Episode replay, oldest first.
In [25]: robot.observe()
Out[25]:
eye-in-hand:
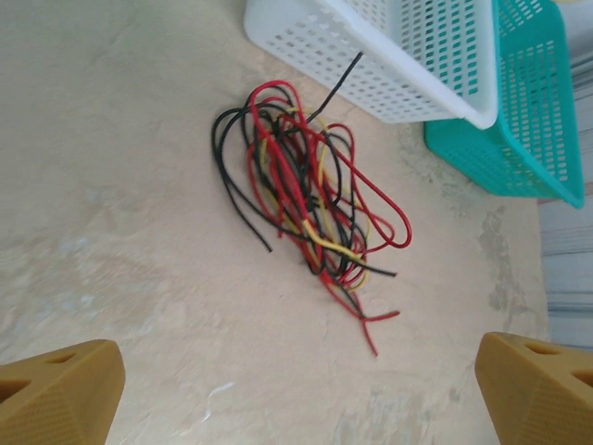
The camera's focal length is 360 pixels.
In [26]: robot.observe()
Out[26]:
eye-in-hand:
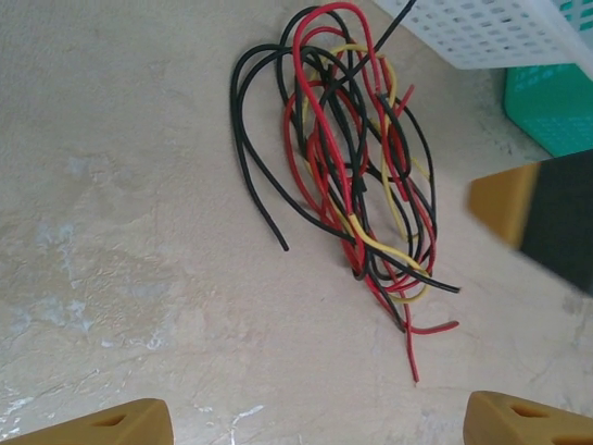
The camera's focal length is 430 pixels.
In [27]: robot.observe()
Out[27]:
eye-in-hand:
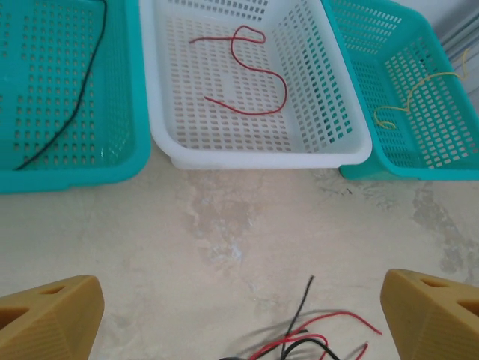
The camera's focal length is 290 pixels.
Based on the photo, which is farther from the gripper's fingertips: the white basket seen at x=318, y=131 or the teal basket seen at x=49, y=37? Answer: the teal basket
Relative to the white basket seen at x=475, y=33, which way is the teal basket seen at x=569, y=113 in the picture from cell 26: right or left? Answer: right
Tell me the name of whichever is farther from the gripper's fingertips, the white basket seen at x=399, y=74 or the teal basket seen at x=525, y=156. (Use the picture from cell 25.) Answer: the teal basket
